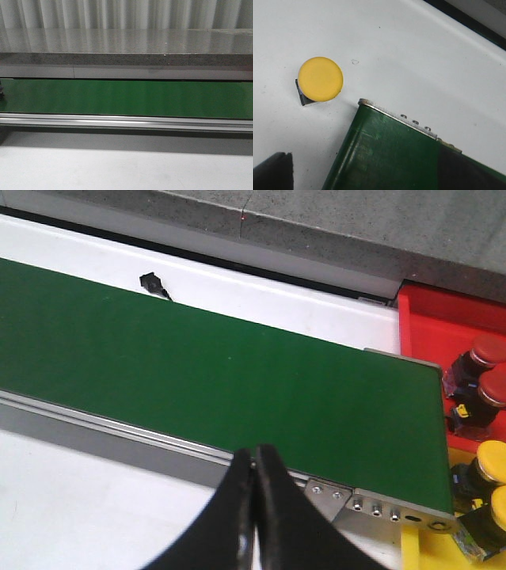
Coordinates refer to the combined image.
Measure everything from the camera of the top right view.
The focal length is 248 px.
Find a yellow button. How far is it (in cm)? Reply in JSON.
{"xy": [320, 78], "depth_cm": 21.3}
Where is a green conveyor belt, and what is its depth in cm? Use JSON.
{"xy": [381, 178], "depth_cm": 22.6}
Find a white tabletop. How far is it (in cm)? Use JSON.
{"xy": [259, 35], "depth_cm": 27.3}
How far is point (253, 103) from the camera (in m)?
0.265
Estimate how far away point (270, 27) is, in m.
0.277
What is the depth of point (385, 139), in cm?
22.9
